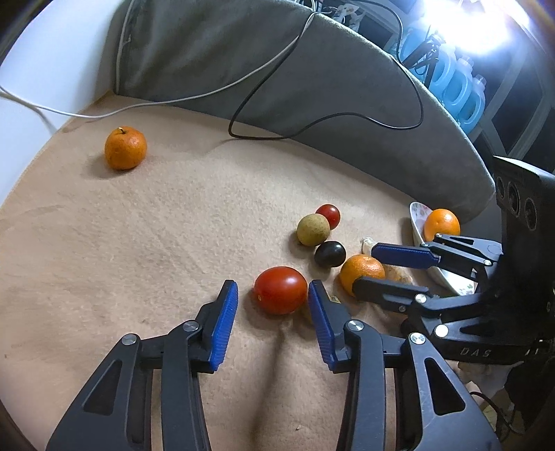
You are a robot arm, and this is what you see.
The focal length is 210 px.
Given that the plate at column 444, row 278 won't move, must the yellowish fruit at column 313, row 229 go left or right to reach it?
Answer:
right
For the yellowish fruit at column 313, row 229 to end up at the tan cloth at column 104, row 256, does it shift right or left?
Answer:
left
In the picture, is the tan cloth at column 104, row 256 further left or further right than the red tomato at column 280, row 290?
Answer:
left
Suppose the tan cloth at column 104, row 256 doesn't move. Would the yellowish fruit at column 313, row 229 have to travel farther from the camera or closer to the camera to reach it?
Answer:
closer
From what you can see, is the yellowish fruit at column 313, row 229 narrow enough to fit between fingers opened to 5.8 cm? Reply YES or NO.
Answer:
YES.
The plate at column 444, row 278 is the goal; which way does the tan cloth at column 104, row 256 move relative to the camera: farther or closer?
Answer:
farther
